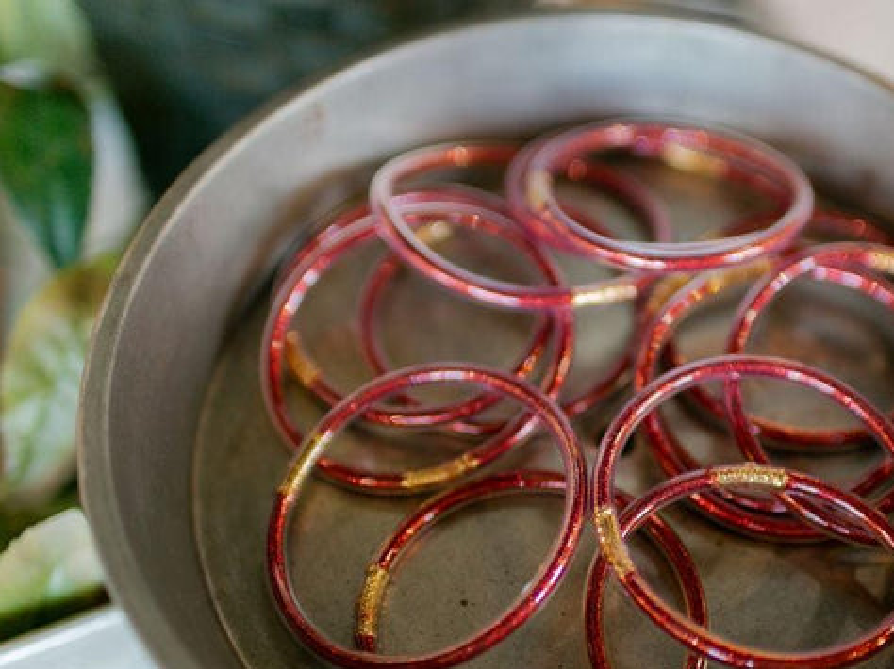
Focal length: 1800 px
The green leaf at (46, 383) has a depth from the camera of 44.1 cm.
